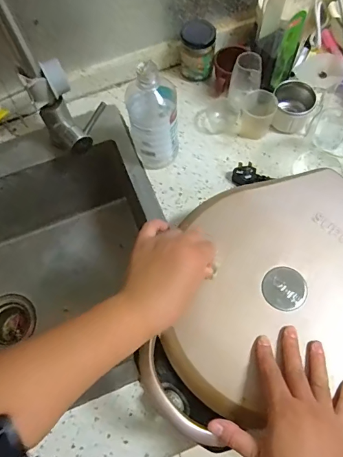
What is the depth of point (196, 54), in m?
0.612
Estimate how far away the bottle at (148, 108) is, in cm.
53.6
